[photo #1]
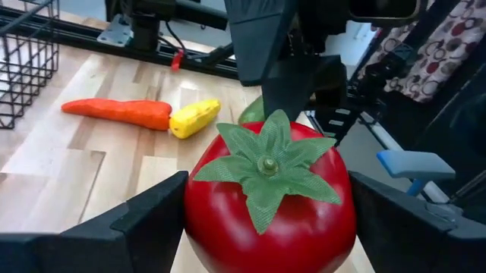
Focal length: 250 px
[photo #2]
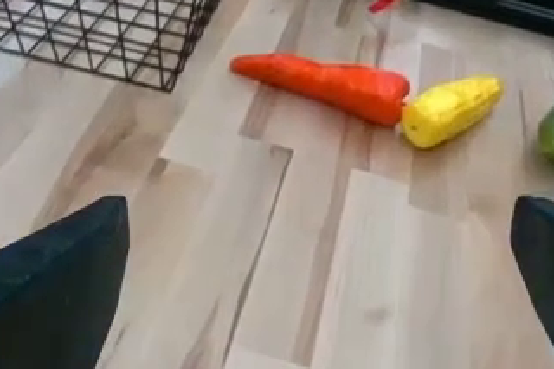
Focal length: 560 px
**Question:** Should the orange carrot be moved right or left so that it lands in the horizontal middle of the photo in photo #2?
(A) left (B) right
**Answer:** (A) left

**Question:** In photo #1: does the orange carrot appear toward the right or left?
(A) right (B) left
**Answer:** (B) left

